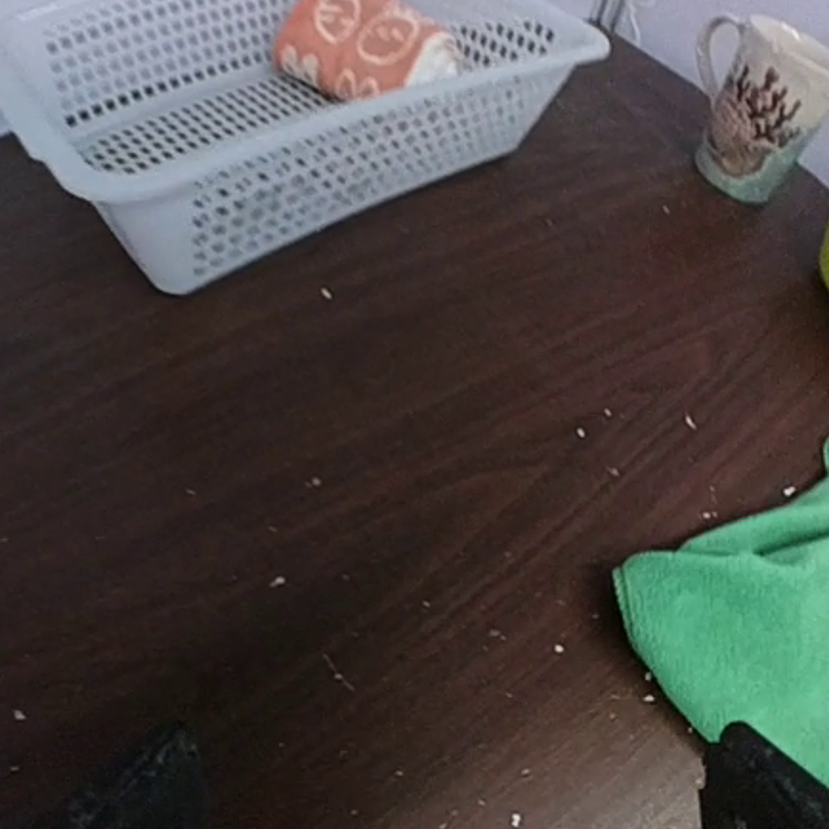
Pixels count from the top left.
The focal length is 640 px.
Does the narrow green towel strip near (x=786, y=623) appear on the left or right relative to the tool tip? Should be right.
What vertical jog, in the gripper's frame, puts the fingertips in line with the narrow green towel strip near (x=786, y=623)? Shift 9.3 cm down.
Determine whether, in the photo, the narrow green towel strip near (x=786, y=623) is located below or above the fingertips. The narrow green towel strip near (x=786, y=623) appears above the fingertips in the photo.
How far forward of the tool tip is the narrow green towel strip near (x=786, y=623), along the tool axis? Roughly 13.1 cm ahead of the tips.
